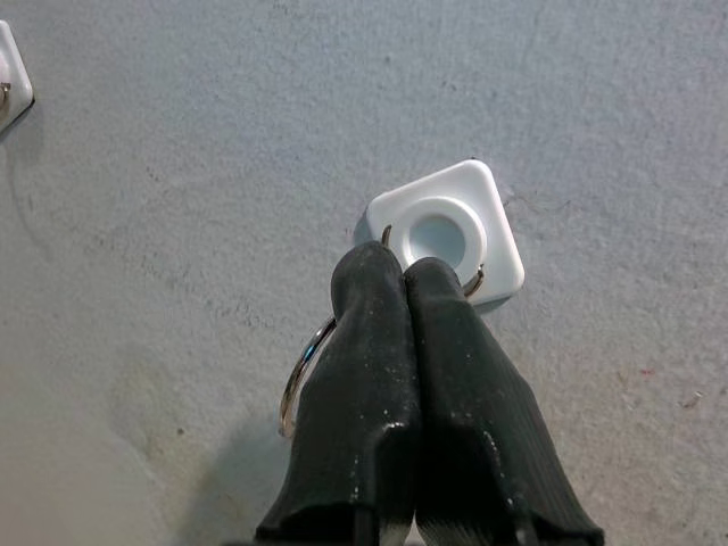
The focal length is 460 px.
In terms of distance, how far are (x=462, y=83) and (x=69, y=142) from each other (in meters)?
0.182

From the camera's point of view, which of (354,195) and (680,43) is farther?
(354,195)

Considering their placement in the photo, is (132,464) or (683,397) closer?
(683,397)

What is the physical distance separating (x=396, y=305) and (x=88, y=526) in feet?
0.834

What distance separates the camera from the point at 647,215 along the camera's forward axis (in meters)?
0.112

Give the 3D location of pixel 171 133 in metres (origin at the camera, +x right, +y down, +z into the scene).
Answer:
(-0.076, -0.054, 0.182)

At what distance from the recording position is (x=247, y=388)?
0.180 meters

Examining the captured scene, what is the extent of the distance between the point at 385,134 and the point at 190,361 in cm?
12.3

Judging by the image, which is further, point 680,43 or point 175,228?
point 175,228

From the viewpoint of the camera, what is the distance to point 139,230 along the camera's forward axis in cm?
19.7

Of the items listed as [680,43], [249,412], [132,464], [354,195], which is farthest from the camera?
[132,464]

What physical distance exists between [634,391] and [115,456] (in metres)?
0.224

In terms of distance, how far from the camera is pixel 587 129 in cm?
11.5

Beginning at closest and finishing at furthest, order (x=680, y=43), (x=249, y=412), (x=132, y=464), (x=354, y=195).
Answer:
(x=680, y=43) → (x=354, y=195) → (x=249, y=412) → (x=132, y=464)

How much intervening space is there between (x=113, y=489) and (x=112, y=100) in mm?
183

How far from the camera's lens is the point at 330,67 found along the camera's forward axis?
0.146 metres

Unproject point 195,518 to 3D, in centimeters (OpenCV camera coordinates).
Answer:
(-7.5, 11.0, 20.4)

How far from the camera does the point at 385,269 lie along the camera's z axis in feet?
0.353

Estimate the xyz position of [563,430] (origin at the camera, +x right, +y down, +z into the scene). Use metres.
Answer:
(0.055, 0.044, 0.127)

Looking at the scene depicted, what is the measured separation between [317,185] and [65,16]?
149 millimetres

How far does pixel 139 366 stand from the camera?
20.7 cm

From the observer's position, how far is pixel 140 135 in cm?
18.9

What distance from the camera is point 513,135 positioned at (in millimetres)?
123
